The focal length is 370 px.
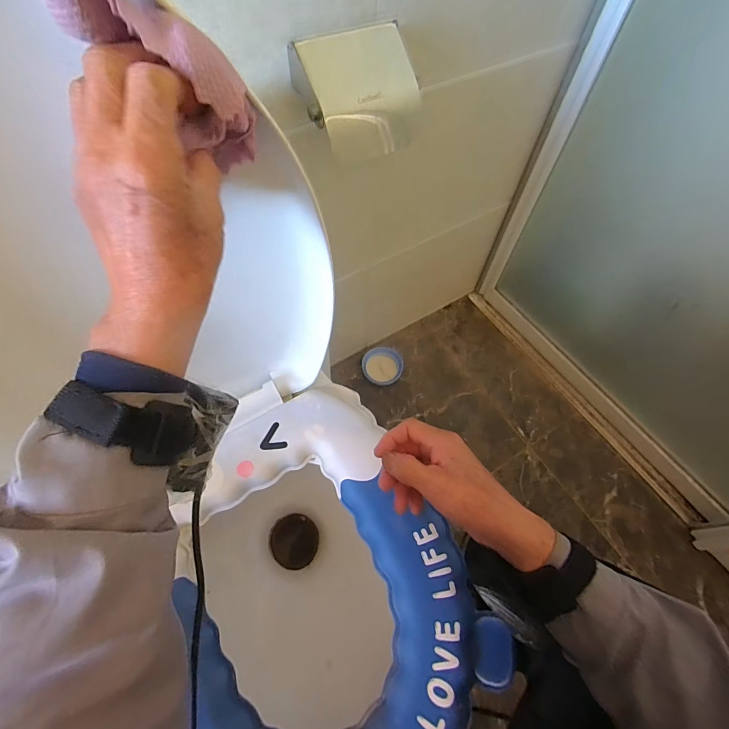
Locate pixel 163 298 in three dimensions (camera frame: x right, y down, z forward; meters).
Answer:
(-0.112, -0.037, 0.203)

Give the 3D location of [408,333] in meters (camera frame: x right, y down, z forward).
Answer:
(0.125, -0.088, 1.042)

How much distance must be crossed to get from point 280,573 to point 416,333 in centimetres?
68.6

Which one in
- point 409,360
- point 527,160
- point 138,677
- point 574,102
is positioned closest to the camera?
point 138,677

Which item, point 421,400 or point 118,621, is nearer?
point 118,621

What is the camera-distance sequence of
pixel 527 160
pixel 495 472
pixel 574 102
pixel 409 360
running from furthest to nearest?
pixel 409 360 > pixel 495 472 > pixel 527 160 > pixel 574 102

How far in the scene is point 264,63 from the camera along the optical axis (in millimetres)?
383

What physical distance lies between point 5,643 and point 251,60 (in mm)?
483

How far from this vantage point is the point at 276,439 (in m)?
0.460

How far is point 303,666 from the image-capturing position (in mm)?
468

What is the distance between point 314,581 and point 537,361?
778 mm

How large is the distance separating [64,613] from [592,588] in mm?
339

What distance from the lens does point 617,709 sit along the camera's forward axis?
28.5 cm

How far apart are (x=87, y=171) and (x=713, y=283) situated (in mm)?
811

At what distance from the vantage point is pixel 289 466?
459mm

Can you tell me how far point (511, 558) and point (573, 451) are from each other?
70.4cm

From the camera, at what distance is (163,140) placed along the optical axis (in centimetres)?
18.0

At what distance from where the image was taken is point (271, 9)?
0.357 m

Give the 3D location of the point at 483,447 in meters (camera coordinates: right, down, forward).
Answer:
(0.294, 0.205, 0.903)

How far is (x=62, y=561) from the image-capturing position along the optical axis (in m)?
0.169

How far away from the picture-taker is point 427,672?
1.188ft

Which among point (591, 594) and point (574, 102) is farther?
point (574, 102)
